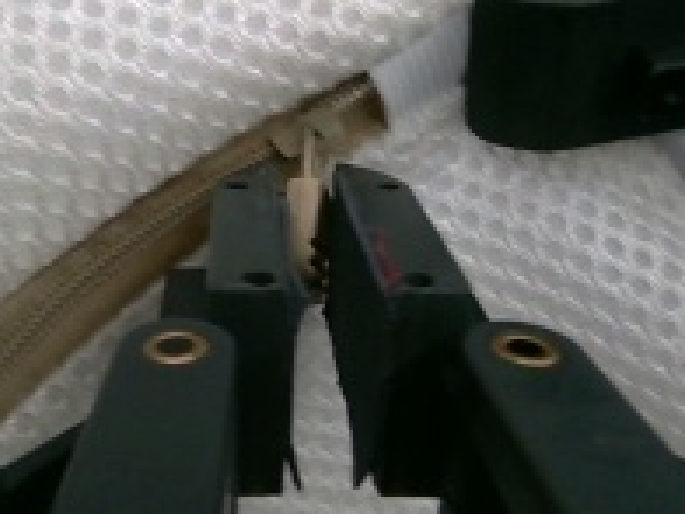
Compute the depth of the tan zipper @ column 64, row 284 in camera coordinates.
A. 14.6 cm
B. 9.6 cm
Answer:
B. 9.6 cm
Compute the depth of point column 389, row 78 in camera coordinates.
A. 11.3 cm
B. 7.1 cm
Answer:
A. 11.3 cm
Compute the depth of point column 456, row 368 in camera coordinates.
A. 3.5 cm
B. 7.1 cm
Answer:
B. 7.1 cm
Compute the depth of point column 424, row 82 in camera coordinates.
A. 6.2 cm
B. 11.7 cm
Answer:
B. 11.7 cm
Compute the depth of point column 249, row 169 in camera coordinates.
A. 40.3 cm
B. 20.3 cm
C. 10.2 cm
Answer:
C. 10.2 cm
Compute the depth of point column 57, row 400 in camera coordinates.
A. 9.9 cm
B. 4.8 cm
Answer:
A. 9.9 cm
